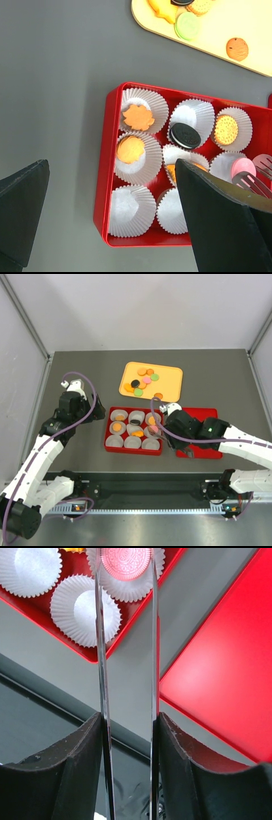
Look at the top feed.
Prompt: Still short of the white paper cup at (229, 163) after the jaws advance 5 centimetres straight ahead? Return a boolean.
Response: True

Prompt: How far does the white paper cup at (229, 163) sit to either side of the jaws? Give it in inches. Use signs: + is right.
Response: +7.3

